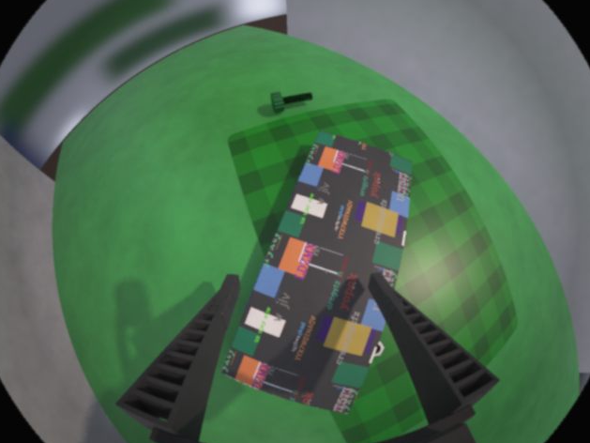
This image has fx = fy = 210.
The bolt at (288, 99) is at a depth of 23.8 centimeters.
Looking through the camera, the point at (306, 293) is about 14.5 centimeters away.
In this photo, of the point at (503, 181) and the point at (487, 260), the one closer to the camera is the point at (487, 260).
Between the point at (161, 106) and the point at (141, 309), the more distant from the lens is the point at (161, 106).
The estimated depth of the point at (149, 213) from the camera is 20.1 centimeters.
